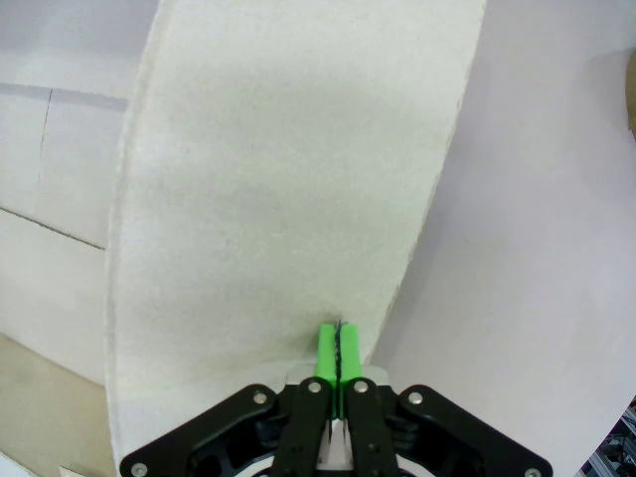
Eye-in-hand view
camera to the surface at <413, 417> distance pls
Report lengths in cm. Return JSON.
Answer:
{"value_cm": 9.0}
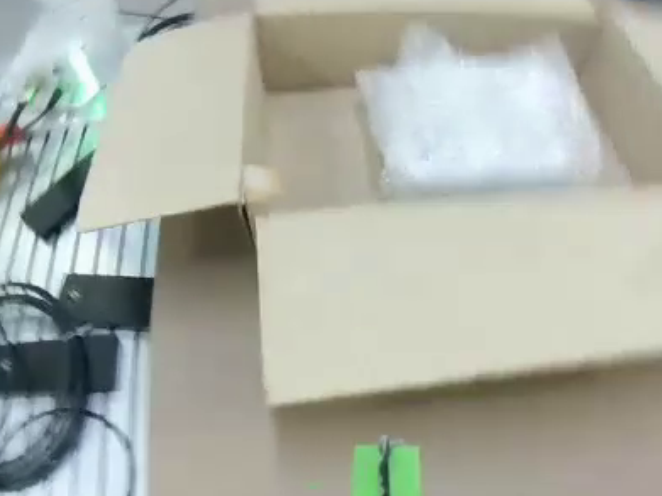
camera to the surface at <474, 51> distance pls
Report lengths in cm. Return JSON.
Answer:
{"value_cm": 59.1}
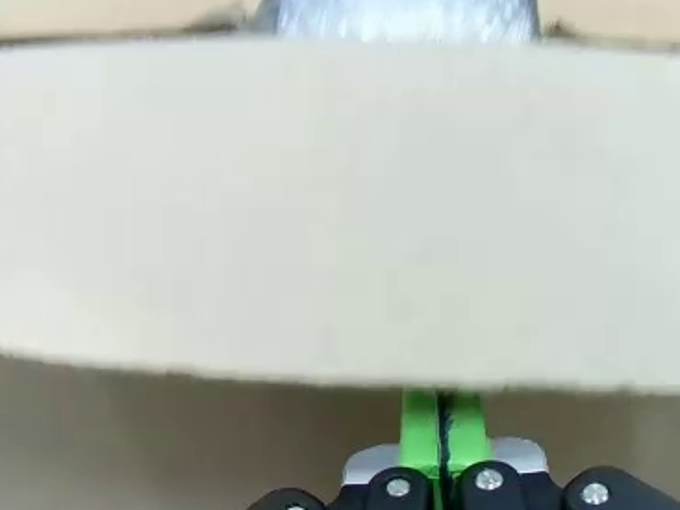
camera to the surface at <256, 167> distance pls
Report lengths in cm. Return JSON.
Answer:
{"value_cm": 17.0}
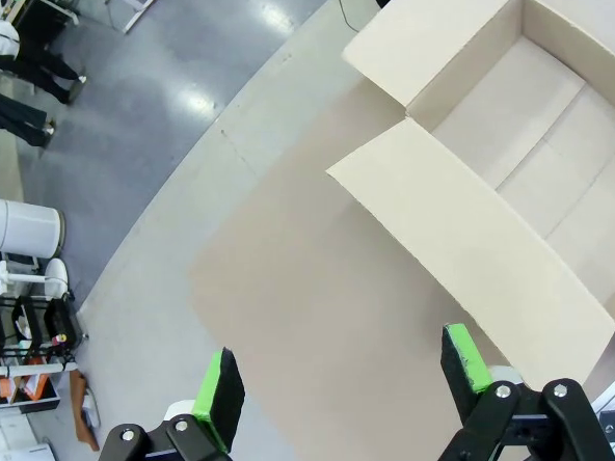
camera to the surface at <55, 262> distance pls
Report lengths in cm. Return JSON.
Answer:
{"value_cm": 239.0}
